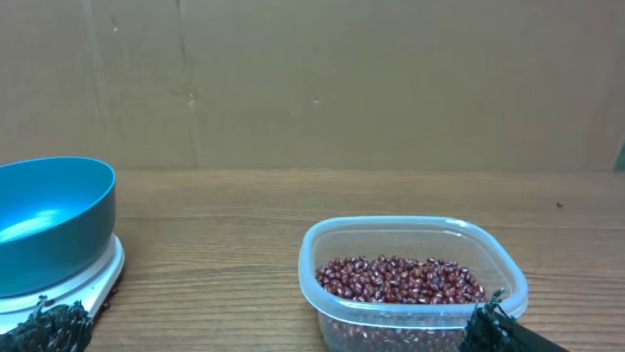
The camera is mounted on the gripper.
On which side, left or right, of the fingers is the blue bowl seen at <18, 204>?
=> Left
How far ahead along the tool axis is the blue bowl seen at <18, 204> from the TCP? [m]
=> 0.284 meters
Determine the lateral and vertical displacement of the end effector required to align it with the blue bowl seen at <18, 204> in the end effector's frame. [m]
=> Left by 0.276 meters, down by 0.116 meters
